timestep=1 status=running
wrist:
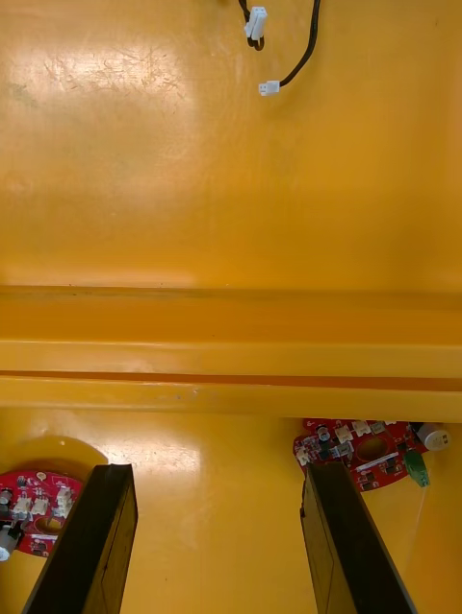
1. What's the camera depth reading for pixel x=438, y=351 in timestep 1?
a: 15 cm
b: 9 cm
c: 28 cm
a: 15 cm
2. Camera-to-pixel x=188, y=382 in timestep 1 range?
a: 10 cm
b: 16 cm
b: 16 cm
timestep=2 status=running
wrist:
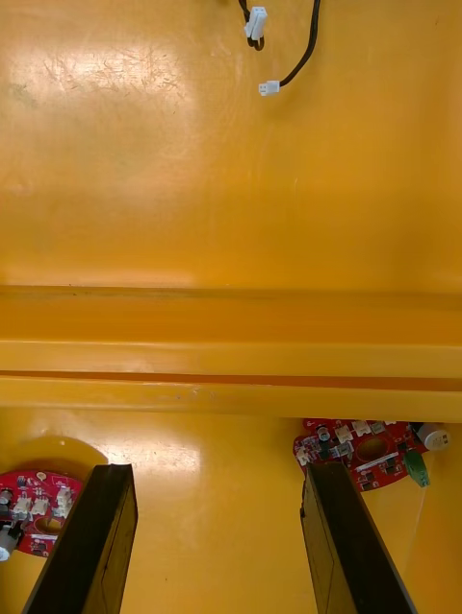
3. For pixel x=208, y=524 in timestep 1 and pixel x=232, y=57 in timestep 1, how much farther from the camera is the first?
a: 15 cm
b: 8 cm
b: 8 cm
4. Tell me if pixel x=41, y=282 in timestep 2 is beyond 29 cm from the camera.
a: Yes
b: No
b: No
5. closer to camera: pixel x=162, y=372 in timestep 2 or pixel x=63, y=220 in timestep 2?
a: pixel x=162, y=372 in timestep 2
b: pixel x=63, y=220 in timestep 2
a: pixel x=162, y=372 in timestep 2
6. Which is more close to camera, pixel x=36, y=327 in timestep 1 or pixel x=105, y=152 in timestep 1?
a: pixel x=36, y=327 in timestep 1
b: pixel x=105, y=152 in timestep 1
a: pixel x=36, y=327 in timestep 1
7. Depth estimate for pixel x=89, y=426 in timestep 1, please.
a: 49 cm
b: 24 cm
b: 24 cm
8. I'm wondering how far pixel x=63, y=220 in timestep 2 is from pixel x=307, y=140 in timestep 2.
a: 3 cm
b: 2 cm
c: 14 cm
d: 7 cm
c: 14 cm
